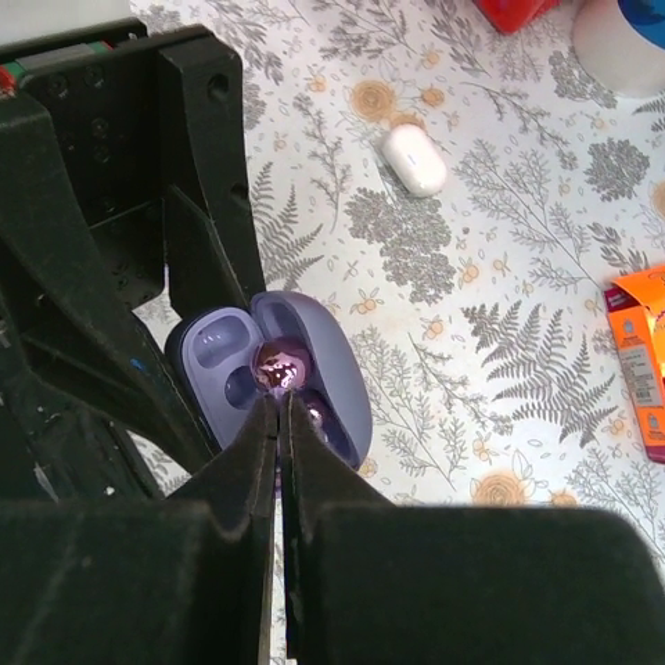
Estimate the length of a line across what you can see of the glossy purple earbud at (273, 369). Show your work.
Real size ≈ 1.8 cm
Edge pixels: (253, 377), (309, 355)
Apparent size = √((309 − 253)² + (377 − 355)²) = 60 px
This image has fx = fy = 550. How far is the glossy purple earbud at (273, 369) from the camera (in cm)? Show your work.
Distance from the camera = focal length × real size / apparent size = 550 × 1.8 / 60 = 16.5 cm
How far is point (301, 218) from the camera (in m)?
0.478
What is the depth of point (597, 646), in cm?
3.0
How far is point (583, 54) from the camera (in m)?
0.493
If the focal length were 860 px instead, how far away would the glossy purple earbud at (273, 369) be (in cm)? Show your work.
Distance from the camera = focal length × real size / apparent size = 860 × 1.8 / 60 = 25.8 cm
